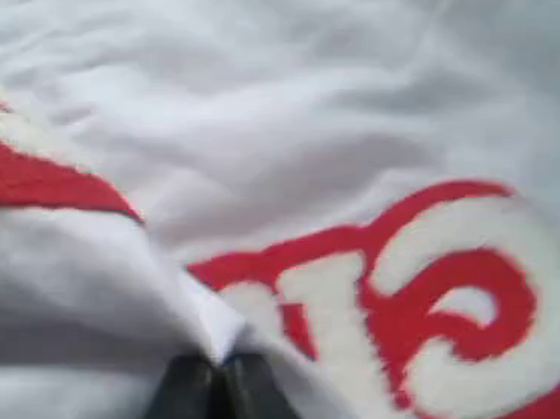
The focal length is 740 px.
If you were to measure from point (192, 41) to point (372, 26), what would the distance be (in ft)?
0.23

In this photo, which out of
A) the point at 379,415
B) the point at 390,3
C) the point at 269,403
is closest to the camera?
the point at 269,403

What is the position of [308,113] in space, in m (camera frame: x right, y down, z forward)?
(0.010, -0.034, 0.267)

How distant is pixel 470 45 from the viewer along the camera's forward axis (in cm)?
30.1

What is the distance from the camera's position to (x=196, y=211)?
249mm

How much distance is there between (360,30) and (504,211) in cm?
8.6

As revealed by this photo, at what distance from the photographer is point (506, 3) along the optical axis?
309 mm

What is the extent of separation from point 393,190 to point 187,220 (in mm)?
76

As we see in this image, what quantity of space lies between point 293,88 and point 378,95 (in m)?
0.03

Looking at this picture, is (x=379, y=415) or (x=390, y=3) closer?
(x=379, y=415)

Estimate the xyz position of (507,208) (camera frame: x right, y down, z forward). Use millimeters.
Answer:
(81, 0, 278)

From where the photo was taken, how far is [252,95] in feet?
0.88

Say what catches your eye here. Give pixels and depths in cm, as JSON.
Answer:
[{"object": "T-shirt", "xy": [257, 82], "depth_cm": 27.0}]

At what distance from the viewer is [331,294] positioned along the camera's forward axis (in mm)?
249

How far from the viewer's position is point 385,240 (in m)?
0.26

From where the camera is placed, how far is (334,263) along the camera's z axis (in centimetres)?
25.4

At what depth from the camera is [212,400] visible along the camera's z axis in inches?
3.92
